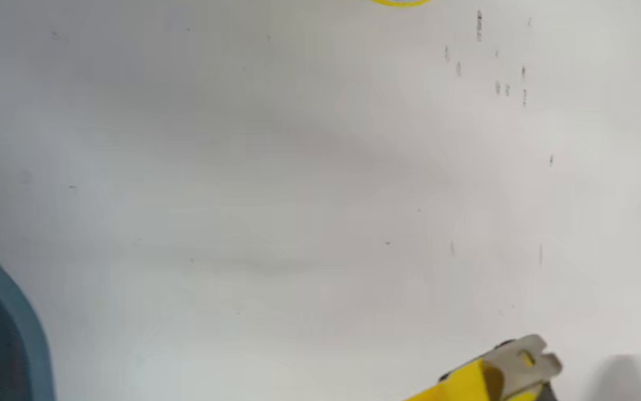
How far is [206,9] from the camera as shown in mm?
320

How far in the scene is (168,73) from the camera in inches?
12.05

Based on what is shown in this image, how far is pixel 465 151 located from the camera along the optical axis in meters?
0.412

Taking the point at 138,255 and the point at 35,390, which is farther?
the point at 138,255

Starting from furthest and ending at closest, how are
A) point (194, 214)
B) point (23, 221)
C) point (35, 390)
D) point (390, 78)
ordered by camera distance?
point (390, 78) > point (194, 214) > point (23, 221) > point (35, 390)

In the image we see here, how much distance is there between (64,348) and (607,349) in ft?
1.603

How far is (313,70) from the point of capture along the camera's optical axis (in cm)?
34.9

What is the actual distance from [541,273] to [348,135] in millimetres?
223

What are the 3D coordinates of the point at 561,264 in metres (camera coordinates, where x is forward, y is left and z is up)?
(0.468, -0.230, -0.056)

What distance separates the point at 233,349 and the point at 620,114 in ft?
1.607

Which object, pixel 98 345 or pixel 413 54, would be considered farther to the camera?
pixel 413 54

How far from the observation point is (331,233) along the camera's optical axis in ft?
1.122

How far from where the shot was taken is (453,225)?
39.6cm

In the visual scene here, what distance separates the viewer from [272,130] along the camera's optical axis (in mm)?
330

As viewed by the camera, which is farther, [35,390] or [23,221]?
[23,221]

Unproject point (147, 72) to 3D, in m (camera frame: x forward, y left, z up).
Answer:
(0.302, 0.079, 0.056)

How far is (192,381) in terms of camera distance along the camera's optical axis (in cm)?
29.2

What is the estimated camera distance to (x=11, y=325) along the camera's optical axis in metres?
0.211

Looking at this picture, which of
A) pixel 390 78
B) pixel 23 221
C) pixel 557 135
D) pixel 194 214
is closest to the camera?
pixel 23 221

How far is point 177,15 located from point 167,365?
16.7cm

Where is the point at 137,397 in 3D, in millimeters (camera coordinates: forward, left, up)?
(279, 85, -91)

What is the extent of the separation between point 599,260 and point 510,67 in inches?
8.48

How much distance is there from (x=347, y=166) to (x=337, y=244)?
0.158ft
